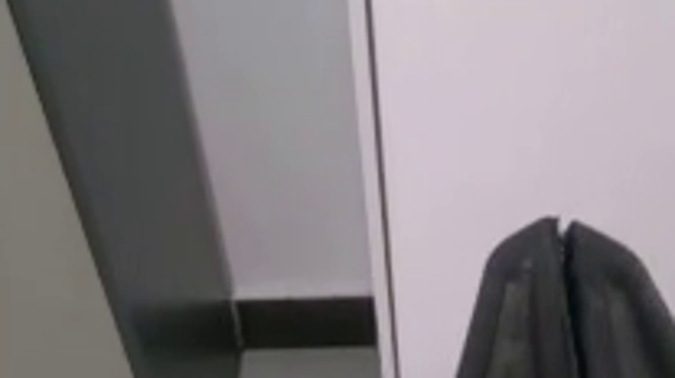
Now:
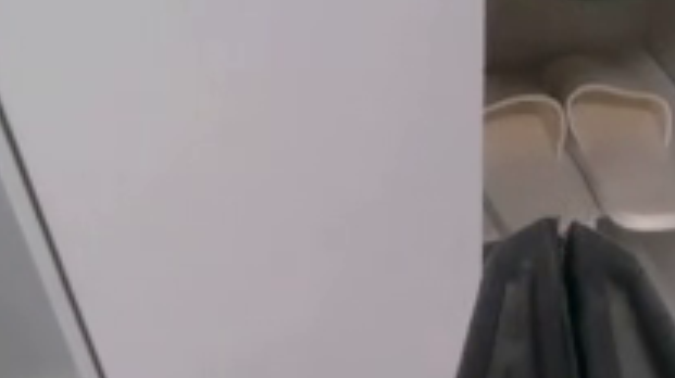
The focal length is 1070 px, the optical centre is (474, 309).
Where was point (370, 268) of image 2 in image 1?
[652, 219]
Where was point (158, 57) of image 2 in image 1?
out of view
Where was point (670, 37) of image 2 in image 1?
out of view
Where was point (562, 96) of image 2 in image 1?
out of view
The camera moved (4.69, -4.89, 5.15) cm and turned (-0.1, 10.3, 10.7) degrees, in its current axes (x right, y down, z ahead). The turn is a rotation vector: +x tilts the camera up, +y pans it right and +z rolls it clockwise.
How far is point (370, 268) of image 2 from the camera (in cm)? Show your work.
Same point in image 1: (652, 219)
Lens distortion: small
Without the rotation = (652, 219) rotated by (0.1, -10.3, -10.7) degrees = (439, 205)
Disparity in x = 439 - 370 = 69 px
Pixels from centre = 439 - 474 = -35 px
Depth = (focal length * move right - pixels from centre * move ahead) / disparity = (1070 * 4.69 - (-35) * 5.15) / 69 = (5018.3 - (-180.25)) / 69 = 5198.55 / 69 = 75.3 cm
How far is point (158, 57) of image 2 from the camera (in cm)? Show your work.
Same point in image 1: out of view, so can't triangulate
Depth by eye ≈ 58.3 cm
